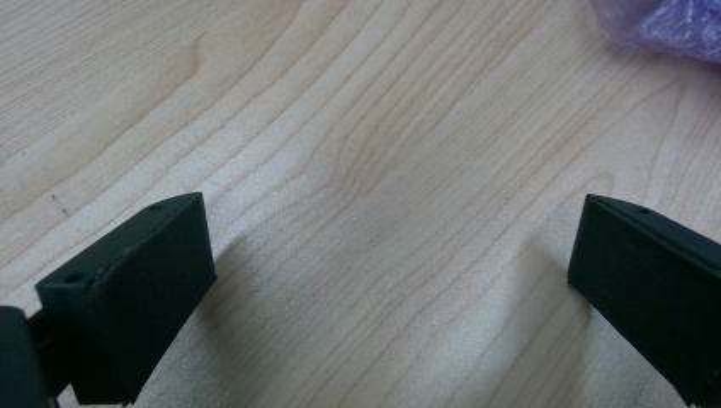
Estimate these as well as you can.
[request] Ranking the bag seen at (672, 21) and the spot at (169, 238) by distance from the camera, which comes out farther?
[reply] bag seen at (672, 21)
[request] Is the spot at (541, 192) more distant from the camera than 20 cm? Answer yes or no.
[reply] no
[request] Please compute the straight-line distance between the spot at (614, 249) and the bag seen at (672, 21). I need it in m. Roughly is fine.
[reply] 0.10
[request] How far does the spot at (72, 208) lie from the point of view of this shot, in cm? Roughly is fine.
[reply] 11
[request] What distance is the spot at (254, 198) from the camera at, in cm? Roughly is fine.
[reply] 11
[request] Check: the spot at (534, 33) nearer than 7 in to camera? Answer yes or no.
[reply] yes
